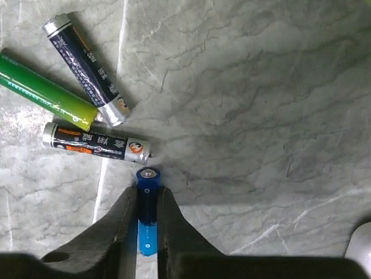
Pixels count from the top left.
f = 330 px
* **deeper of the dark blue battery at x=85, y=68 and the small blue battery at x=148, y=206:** the small blue battery
